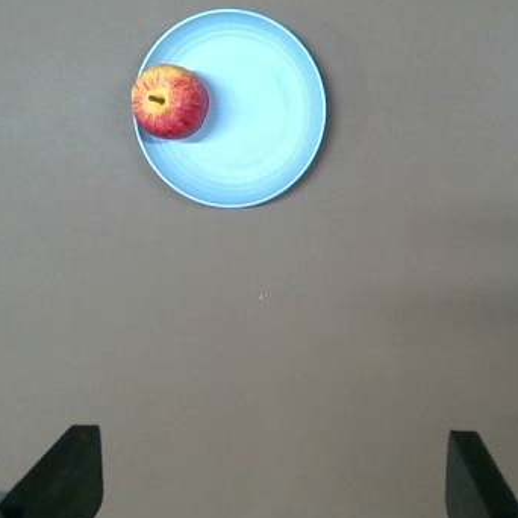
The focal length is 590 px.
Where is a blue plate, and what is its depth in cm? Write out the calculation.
Location: (262, 115)
Edges: (223, 208), (240, 9)
Size in the image = sqrt((240 - 223)**2 + (208 - 9)**2) = 200 px
Real size ~ 20.3 cm
Depth = focal length * real size / size in the image = 590 * 20.3 / 200 = 59.9 cm
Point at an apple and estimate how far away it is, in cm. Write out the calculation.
Location: (171, 103)
Edges: (132, 101), (208, 101)
Size in the image = 208 - 132 = 76 px
Real size ~ 7.3 cm
Depth = focal length * real size / size in the image = 590 * 7.3 / 76 = 56.7 cm
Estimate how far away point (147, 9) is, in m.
0.612
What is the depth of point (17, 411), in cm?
69.2
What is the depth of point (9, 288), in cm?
66.8
